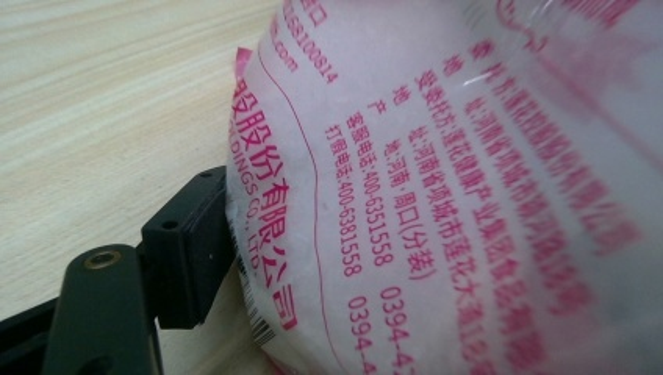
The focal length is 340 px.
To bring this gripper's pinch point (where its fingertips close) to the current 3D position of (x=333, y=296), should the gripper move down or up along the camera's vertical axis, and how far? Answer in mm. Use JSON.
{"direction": "down", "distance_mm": 20}

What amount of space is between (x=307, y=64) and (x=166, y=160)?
67 millimetres

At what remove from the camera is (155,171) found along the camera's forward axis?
11.9cm

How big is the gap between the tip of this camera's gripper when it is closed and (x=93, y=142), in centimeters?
9.6

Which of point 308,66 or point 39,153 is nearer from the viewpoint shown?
point 308,66

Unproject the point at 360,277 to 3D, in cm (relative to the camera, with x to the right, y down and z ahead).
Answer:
(0.6, 1.8, 6.7)

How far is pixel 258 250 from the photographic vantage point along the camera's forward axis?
0.266 ft

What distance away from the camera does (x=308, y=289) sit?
2.81 inches

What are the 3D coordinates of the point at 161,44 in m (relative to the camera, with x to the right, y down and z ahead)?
(-0.077, -0.065, 0.152)

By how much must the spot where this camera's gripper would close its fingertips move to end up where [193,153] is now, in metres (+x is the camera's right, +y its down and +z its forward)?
(-0.061, -0.015, 0.014)

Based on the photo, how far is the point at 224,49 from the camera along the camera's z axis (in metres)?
0.160

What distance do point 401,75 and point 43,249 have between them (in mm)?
110

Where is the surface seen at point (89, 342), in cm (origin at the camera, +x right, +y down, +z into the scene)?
(-3.7, 2.4, 5.1)

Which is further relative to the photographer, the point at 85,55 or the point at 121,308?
the point at 85,55

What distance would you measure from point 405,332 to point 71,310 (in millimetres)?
58

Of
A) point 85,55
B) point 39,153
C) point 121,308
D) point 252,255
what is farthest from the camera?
point 85,55

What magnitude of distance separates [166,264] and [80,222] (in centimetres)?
5.2

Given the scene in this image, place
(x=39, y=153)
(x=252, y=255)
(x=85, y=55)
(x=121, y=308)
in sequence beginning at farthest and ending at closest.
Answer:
1. (x=85, y=55)
2. (x=39, y=153)
3. (x=252, y=255)
4. (x=121, y=308)

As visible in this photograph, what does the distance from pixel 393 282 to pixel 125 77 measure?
0.136m

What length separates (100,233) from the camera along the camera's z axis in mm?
103

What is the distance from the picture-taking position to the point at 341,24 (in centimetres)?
8.3

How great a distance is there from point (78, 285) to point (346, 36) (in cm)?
7.7

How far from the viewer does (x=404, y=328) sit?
0.060m

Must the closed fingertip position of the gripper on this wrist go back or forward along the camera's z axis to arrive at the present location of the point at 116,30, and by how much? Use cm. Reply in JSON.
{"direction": "forward", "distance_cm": 3.9}

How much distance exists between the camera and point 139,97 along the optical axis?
0.134 meters

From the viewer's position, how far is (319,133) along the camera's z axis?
3.26 inches

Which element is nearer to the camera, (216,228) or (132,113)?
(216,228)
